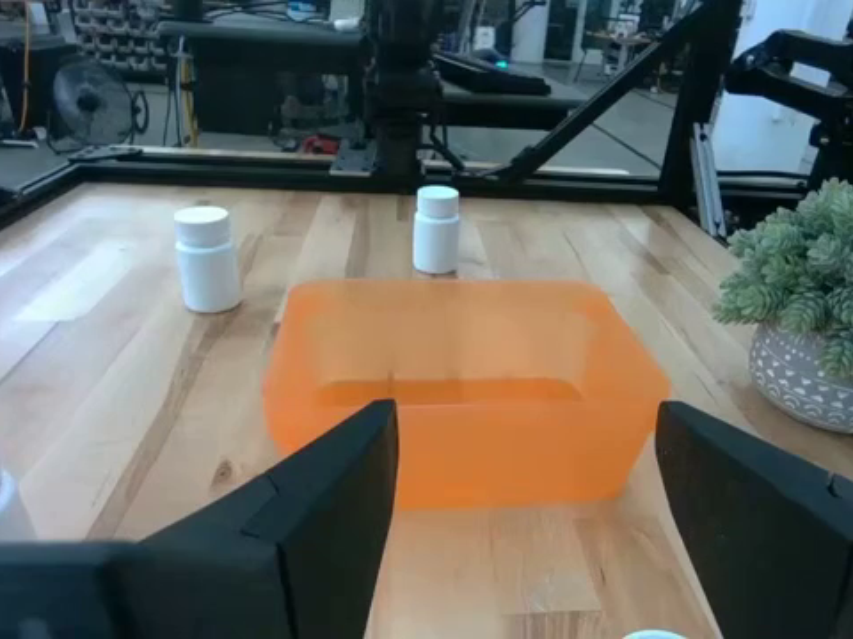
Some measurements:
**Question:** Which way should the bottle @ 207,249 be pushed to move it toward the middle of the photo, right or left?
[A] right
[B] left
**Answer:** [A]

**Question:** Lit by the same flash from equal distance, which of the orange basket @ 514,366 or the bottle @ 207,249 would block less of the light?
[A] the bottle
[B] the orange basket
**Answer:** [A]

